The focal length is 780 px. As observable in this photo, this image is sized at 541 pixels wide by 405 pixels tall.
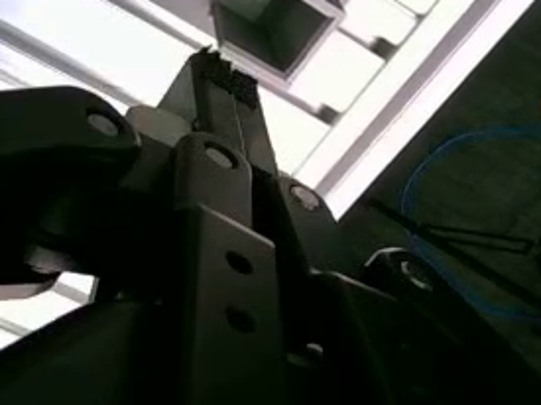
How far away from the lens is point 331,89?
0.363 m

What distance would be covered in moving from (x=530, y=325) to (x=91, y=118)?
157.5cm

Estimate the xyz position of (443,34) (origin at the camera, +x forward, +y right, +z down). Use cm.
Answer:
(35.3, 7.5, -7.4)

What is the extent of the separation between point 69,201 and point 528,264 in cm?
146.2

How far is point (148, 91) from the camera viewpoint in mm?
347

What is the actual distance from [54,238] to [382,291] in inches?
1.96

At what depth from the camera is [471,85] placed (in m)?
1.332

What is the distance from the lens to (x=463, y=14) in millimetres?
349

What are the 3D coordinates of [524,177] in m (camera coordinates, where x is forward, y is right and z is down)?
(1.449, 0.438, -0.046)

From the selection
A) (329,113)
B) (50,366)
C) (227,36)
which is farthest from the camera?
(329,113)

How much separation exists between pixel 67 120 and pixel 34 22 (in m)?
0.232

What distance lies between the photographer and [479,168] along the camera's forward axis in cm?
142.9

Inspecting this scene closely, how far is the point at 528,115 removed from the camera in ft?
4.514

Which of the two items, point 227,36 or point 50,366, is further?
point 227,36

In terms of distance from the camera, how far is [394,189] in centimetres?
143.5

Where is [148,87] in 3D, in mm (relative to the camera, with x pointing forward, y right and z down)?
(346, -55, -52)

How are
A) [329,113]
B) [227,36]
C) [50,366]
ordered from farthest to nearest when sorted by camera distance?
[329,113] → [227,36] → [50,366]

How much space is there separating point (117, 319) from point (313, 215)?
51mm

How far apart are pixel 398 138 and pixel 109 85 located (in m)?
0.139

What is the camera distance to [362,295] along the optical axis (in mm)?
107

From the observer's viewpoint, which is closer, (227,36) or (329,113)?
(227,36)

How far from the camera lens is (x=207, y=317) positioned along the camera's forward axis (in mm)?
85
